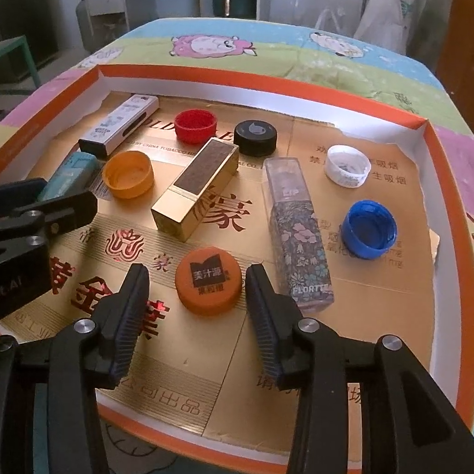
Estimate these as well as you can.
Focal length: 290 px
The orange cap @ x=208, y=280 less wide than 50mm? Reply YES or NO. YES
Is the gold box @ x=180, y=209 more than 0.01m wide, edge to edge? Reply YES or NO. YES
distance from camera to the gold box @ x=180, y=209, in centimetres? I'd estimate 13.4cm.
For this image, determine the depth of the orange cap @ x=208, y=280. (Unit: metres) About 0.118m.
